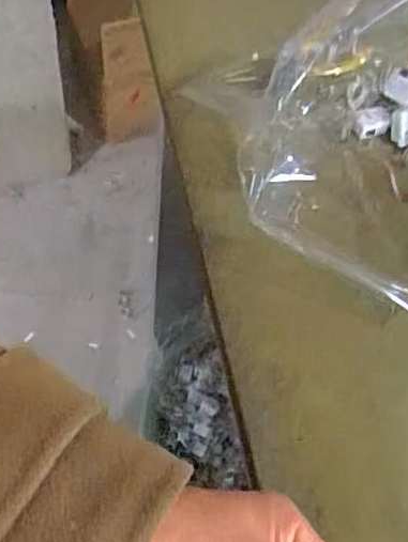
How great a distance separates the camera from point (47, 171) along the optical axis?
4.305 ft

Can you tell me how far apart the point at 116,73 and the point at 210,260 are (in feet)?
3.09

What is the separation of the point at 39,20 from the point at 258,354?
833 millimetres

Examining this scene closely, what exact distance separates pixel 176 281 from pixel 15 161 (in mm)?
506

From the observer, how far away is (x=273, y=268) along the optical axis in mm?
452

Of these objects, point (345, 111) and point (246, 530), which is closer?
point (246, 530)

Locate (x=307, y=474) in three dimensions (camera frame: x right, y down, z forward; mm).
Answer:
(62, 120, 365)

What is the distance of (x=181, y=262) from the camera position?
3.091 ft

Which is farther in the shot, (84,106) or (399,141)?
(84,106)

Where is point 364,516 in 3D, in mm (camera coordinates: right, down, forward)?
(94, 143, 356)

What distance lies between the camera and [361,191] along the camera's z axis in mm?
512

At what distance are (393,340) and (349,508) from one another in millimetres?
122

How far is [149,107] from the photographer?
1356mm

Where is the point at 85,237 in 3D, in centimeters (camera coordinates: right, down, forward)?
(-25.2, -6.6, 135.7)

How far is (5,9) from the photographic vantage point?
1.01 m

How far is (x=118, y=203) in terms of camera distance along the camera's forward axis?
135.5 cm

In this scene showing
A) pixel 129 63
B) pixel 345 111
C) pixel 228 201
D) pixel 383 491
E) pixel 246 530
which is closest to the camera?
pixel 246 530

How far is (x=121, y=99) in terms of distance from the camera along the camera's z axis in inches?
53.43

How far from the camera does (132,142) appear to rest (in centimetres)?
141.9

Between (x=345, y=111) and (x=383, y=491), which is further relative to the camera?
(x=345, y=111)

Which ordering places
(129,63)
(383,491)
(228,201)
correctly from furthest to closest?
(129,63)
(228,201)
(383,491)

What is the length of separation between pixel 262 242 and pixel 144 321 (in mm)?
769

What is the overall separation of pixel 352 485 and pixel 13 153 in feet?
3.49
